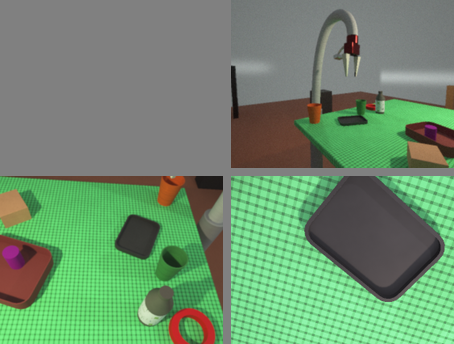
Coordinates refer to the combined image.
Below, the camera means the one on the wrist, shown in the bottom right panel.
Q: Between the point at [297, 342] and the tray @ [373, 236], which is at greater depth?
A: The point at [297, 342].
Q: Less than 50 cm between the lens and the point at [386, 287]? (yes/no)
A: Yes.
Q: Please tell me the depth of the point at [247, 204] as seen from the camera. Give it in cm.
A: 38.0 cm.
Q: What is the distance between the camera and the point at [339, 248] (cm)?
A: 38.5 cm.
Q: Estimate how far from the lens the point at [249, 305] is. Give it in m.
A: 0.430 m.
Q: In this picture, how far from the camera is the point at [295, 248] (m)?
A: 0.394 m.
